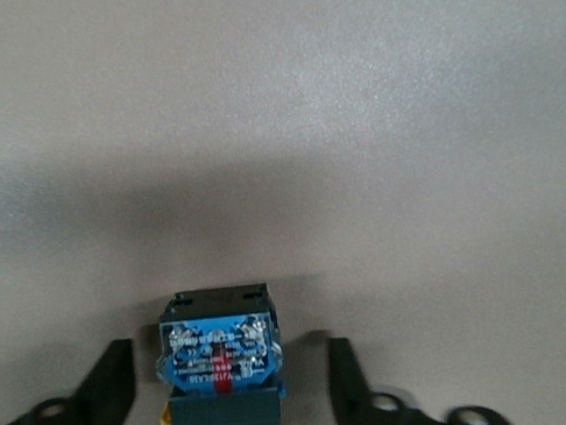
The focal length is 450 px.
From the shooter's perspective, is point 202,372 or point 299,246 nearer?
point 202,372

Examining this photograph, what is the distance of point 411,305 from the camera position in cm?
16.1

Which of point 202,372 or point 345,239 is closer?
point 202,372

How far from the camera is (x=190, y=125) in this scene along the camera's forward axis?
0.480ft

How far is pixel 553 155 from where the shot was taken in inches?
6.15

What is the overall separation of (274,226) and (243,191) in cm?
1.6

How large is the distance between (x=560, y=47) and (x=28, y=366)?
0.212 m

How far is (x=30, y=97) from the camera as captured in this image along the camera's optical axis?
14.1 centimetres

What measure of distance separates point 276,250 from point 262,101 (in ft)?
0.165

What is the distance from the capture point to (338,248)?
0.156 meters

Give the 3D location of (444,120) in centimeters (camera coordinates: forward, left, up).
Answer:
(15.2, -5.4, 3.1)

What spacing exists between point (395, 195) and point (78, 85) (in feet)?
0.365

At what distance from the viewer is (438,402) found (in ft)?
0.548

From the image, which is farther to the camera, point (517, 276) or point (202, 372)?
point (517, 276)

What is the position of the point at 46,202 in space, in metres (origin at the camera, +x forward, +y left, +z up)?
(0.147, 0.080, 0.003)

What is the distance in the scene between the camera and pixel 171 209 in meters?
0.150

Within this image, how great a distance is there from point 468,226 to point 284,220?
0.208ft

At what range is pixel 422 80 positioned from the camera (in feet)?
0.490

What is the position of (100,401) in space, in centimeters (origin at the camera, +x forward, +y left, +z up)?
(12.4, 5.0, -5.2)

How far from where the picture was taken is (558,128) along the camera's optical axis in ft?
0.508

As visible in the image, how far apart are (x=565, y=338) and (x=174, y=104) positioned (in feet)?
0.523
